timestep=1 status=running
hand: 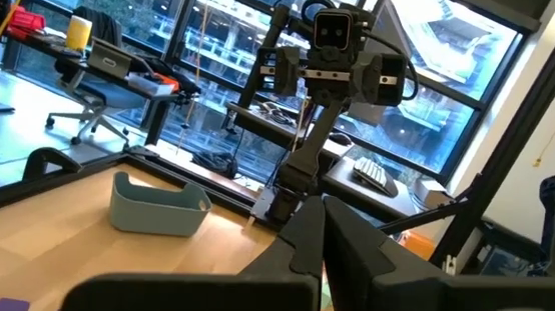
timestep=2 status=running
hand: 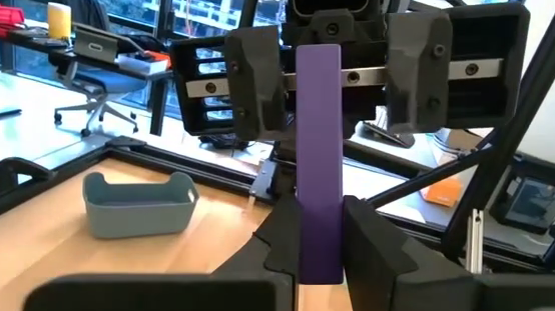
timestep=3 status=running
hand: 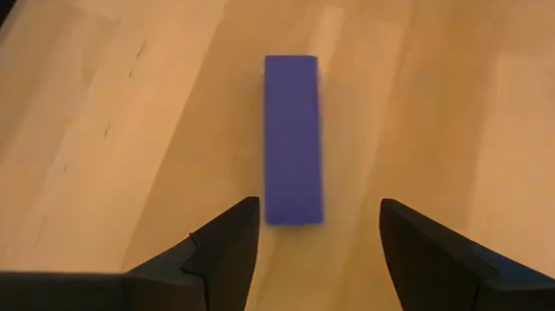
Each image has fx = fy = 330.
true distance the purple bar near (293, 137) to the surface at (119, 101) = 0.3 feet
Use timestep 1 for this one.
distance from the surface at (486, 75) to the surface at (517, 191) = 4.0 feet
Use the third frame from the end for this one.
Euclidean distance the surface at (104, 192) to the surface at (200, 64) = 10.2 feet
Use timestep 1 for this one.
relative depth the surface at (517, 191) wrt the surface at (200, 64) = -2.1 feet
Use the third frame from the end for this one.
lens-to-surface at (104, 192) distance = 1.9 feet
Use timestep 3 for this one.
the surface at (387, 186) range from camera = 0.5 feet
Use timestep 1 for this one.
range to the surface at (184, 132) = 11.5 feet
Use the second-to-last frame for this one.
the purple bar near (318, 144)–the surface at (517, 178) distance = 12.0 feet
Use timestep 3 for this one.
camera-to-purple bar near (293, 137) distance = 0.5 feet
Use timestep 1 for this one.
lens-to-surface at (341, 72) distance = 1.4 feet
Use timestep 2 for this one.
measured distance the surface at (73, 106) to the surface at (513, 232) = 13.6 feet
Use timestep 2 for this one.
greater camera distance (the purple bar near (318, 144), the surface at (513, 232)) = the surface at (513, 232)
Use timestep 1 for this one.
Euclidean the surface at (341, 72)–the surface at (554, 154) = 10.6 feet
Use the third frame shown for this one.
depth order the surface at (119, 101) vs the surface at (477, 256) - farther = the surface at (119, 101)
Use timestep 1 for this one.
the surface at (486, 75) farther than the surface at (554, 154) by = 1.7 feet
